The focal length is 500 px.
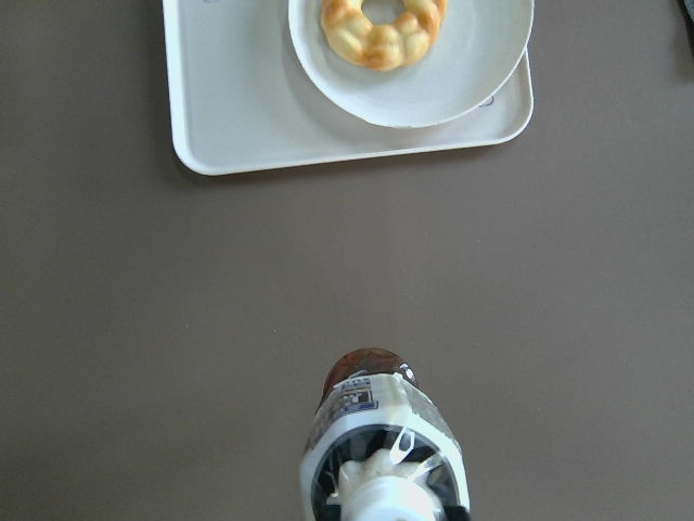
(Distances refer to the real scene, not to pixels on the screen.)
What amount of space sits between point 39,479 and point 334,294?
0.30m

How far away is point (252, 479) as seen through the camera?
42.6 cm

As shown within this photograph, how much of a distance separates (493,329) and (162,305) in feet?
0.94

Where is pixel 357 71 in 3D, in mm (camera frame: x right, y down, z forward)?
(8, -162, 434)

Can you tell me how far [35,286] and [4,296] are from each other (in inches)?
1.18

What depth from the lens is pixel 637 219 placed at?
418 mm

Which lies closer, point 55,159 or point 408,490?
point 408,490

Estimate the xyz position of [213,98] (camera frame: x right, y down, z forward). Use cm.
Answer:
(-12.0, -14.3, 44.5)

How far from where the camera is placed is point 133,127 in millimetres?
450

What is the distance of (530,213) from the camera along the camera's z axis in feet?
1.39

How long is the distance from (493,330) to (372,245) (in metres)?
0.12

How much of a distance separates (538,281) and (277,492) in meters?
0.28

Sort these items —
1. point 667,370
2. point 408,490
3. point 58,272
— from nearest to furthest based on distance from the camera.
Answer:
1. point 408,490
2. point 667,370
3. point 58,272

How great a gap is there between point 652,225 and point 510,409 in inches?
7.64

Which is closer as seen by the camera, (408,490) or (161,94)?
(408,490)

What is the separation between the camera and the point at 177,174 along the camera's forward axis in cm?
44.5

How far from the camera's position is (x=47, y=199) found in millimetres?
451

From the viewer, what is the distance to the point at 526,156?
42.7 cm

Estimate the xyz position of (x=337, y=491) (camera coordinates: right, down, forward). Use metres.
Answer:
(-0.004, 0.084, 0.181)

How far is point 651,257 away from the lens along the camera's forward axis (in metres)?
0.42

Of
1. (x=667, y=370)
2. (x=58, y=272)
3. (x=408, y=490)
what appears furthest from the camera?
(x=58, y=272)

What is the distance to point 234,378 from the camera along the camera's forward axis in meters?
0.43
